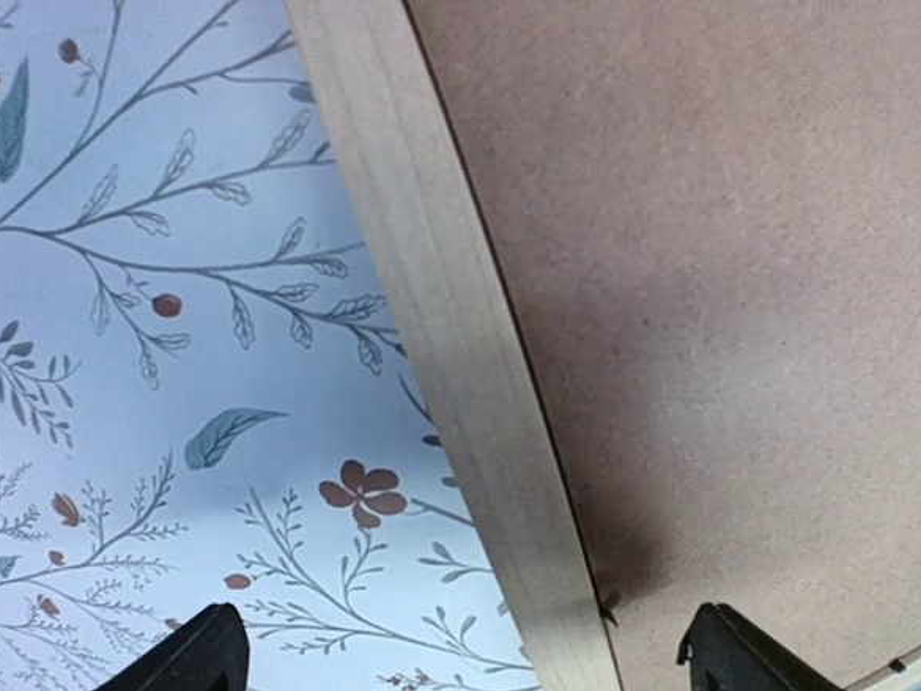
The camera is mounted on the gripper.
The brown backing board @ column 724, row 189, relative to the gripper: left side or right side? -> right
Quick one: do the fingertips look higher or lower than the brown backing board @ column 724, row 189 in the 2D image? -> lower
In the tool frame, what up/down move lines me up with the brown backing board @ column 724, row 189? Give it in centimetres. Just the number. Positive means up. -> 8.0
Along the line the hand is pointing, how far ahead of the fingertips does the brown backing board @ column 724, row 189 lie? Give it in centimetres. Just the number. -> 2.7
